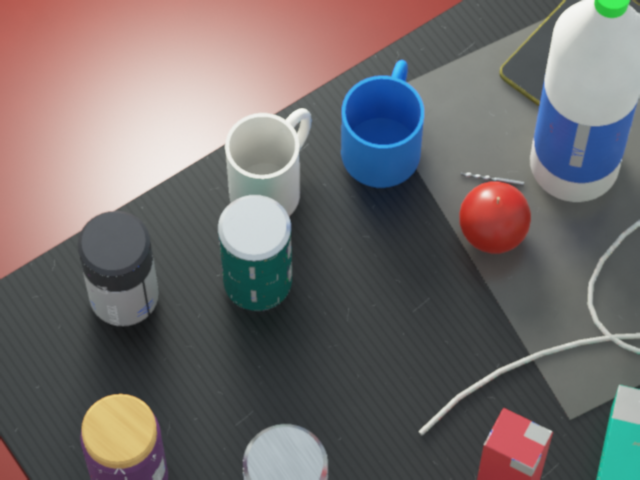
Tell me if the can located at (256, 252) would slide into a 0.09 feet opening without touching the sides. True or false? false
